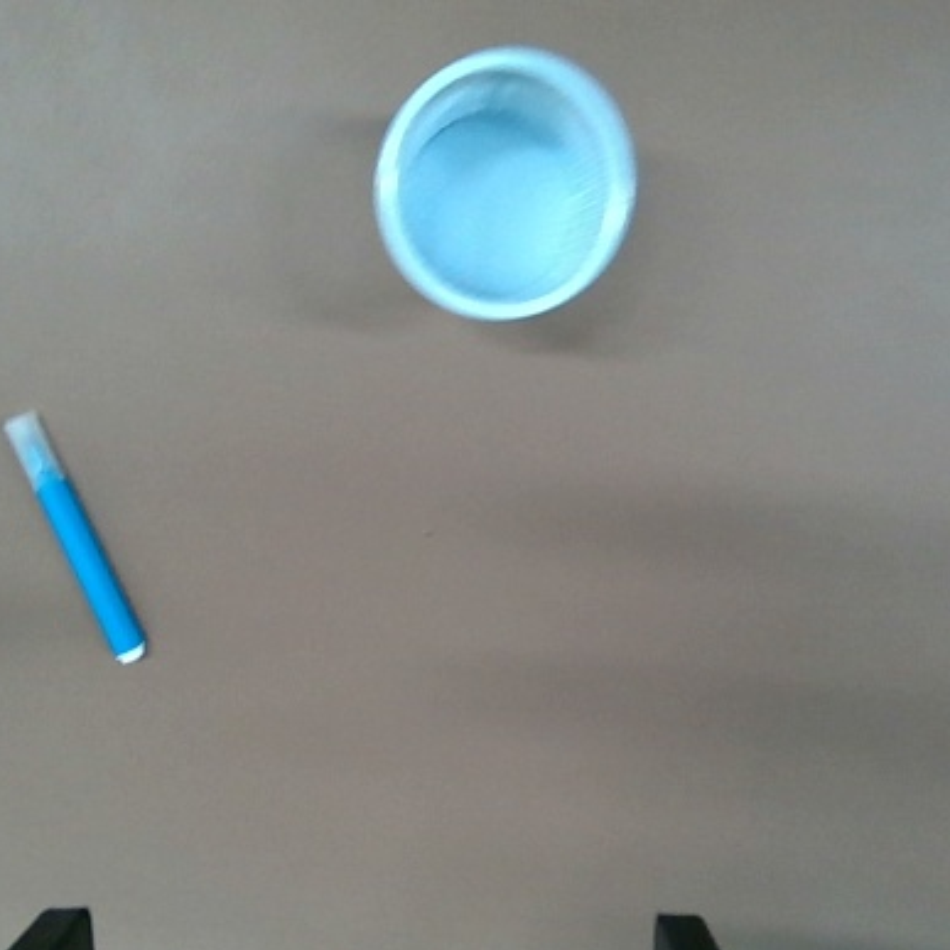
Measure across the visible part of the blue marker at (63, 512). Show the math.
Real size ≈ 13.2 cm
Endpoints: (17, 416), (135, 659)
Apparent size = sqrt((135 - 17)^2 + (659 - 416)^2) = 270 px
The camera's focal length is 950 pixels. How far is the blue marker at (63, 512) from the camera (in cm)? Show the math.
Distance from the camera = focal length * real size / apparent size = 950 * 13.2 / 270 = 46.4 cm
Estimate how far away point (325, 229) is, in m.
0.433
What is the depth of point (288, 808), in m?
0.526
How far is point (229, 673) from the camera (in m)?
0.501
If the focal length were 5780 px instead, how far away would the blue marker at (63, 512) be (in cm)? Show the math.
Distance from the camera = focal length * real size / apparent size = 5780 * 13.2 / 270 = 282.6 cm
